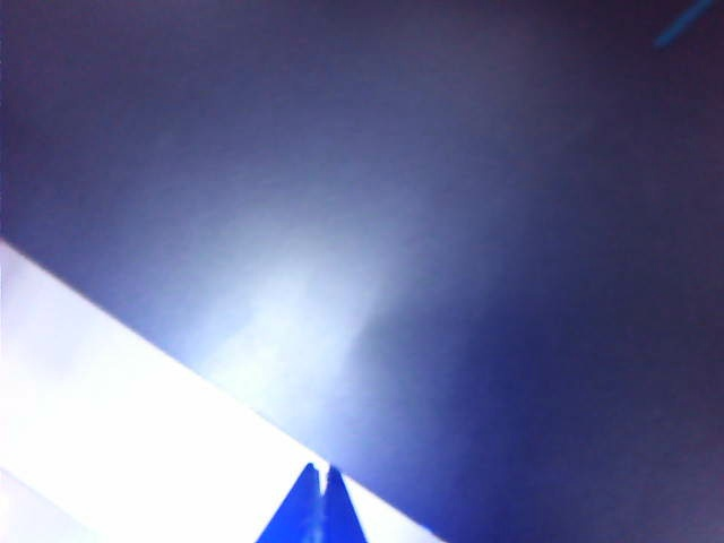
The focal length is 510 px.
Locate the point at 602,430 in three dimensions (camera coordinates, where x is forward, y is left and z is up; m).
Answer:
(0.088, -0.040, -0.027)

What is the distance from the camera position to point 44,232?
0.372 feet

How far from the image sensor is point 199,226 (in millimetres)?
108

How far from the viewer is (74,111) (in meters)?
0.120

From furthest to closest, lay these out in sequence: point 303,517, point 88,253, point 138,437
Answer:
point 138,437 > point 88,253 > point 303,517

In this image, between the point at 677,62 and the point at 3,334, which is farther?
the point at 3,334

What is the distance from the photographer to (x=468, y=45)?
106mm

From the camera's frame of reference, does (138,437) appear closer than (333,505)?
No

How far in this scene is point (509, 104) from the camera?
0.334ft

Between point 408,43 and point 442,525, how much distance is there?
0.093 metres

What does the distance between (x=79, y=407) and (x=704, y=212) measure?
0.662ft

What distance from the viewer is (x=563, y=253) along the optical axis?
0.095m

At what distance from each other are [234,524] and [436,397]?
0.378ft

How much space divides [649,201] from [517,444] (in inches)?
1.95

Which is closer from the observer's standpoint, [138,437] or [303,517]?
[303,517]

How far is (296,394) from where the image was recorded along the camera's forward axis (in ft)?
0.319

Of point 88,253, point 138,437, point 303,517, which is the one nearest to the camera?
point 303,517

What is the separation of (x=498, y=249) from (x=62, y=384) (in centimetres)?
17.5

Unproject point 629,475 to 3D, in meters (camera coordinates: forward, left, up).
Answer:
(0.085, -0.043, -0.034)

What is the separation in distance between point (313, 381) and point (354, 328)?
13 mm

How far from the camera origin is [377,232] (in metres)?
0.102

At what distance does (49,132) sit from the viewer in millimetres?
119

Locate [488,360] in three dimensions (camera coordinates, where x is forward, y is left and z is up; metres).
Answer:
(0.093, -0.022, -0.016)
